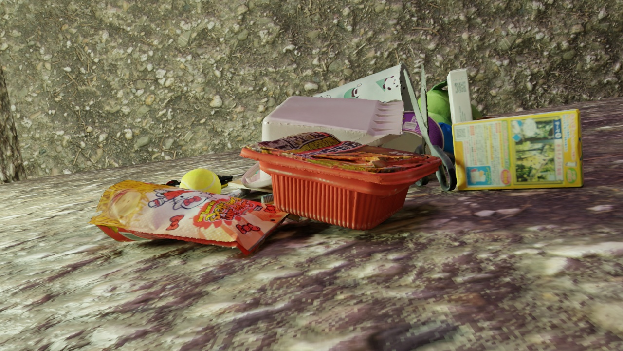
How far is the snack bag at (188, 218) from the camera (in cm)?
49.7
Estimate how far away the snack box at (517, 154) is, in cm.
54.1
